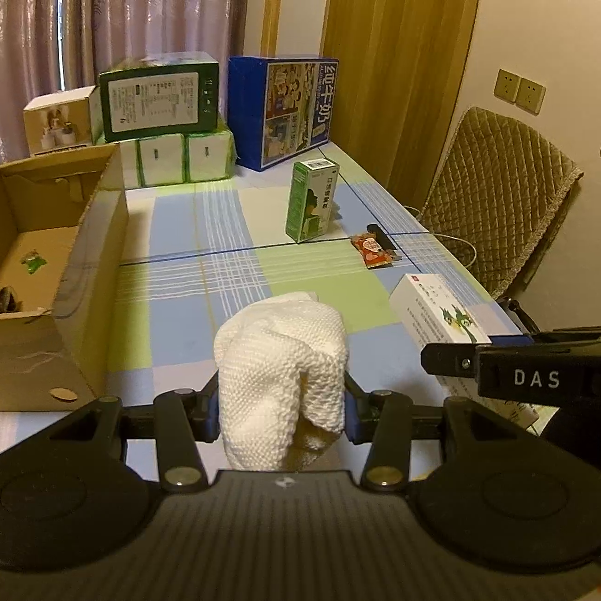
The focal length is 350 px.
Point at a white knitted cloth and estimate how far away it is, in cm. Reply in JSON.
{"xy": [282, 353], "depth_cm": 11.2}
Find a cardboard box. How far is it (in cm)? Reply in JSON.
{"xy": [61, 205], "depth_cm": 44.5}
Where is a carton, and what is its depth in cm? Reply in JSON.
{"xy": [315, 178], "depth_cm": 43.1}
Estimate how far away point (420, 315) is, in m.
0.21
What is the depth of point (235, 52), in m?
1.28
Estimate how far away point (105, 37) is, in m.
1.01
